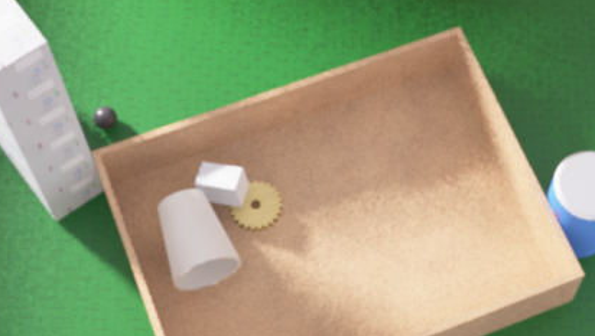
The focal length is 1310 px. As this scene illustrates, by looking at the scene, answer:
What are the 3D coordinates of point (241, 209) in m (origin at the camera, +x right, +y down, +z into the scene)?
(-0.057, 0.043, 1.355)

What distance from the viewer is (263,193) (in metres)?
1.362

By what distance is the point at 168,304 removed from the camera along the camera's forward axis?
1.325 meters

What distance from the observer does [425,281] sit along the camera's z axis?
4.353 ft

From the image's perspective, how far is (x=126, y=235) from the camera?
50.38 inches

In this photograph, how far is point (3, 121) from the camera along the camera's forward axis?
1186 mm

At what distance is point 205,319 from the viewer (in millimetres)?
1317

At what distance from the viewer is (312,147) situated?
139.4 centimetres

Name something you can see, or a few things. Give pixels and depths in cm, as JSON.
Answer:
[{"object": "can", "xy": [588, 199], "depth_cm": 124.4}, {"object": "gear", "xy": [263, 212], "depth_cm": 135.3}, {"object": "cup", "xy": [195, 241], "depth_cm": 128.2}]

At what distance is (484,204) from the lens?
4.466 feet

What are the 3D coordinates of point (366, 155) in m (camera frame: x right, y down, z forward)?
(0.073, -0.014, 1.389)
